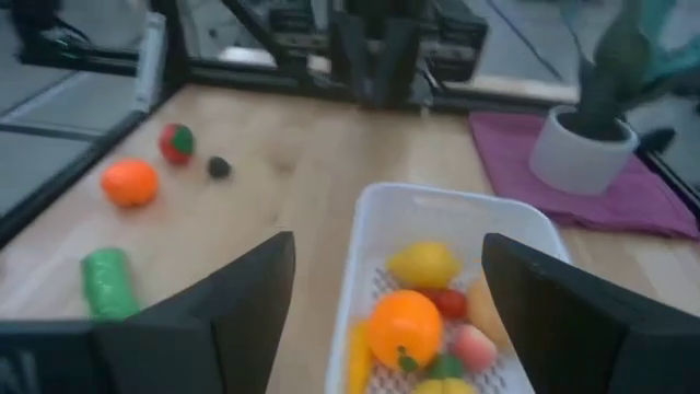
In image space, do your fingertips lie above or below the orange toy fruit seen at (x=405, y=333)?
above
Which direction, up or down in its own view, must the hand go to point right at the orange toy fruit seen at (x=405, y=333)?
down
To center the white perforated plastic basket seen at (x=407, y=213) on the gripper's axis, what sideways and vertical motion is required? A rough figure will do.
right 0.04m, down 0.07m
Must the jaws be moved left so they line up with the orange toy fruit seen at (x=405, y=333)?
nope
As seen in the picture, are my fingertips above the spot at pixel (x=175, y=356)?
yep
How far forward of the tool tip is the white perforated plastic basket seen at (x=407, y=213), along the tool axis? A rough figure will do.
0.19m
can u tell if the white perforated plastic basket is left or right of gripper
right
